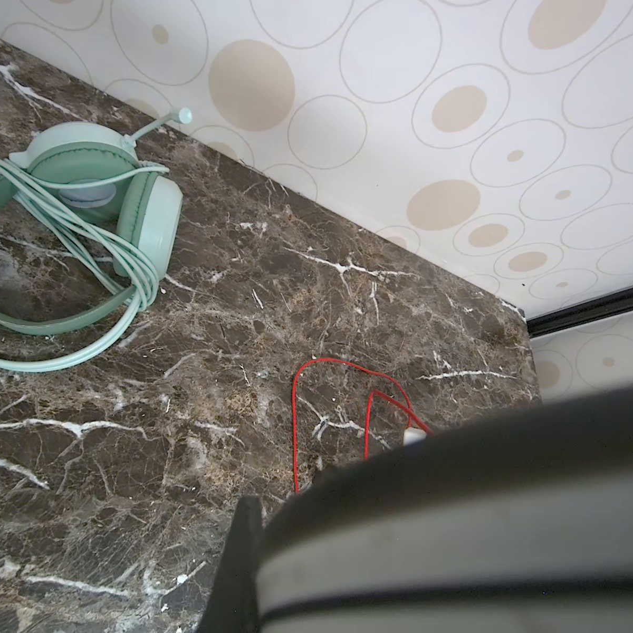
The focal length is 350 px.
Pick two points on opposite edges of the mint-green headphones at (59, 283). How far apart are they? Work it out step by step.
True span ≈ 18.6 cm
Opposite edges: (42, 132), (69, 366)
Apparent span = √((69 − 42)² + (366 − 132)²) = 236 px
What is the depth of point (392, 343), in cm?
54.8
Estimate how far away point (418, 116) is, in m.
0.438
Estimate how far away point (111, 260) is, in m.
0.380
